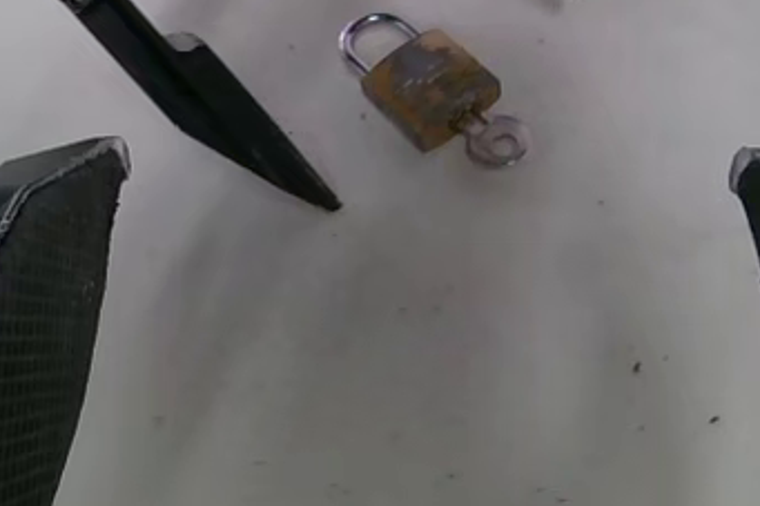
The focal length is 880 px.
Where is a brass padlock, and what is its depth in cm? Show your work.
Pixel: (431, 85)
Edges: (398, 128), (470, 56)
Size in pixels = sqrt((470 - 398)^2 + (128 - 56)^2) = 102 px
Actual size: about 2.3 cm
Depth = focal length * actual size / size in pixels = 880 * 2.3 / 102 = 19.8 cm
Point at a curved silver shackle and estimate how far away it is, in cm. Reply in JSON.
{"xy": [359, 25], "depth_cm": 21.6}
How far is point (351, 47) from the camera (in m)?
0.213
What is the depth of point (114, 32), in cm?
16.8
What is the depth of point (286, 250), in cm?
18.4
